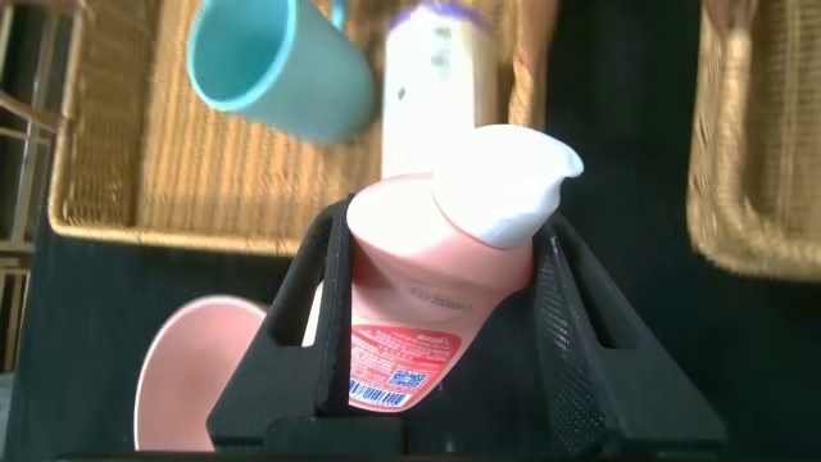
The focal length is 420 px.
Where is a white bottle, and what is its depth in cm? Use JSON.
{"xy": [436, 77], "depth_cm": 21.0}
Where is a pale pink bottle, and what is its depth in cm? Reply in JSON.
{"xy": [423, 282], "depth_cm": 9.7}
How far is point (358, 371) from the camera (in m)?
0.126
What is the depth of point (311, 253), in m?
0.098
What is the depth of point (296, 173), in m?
0.324
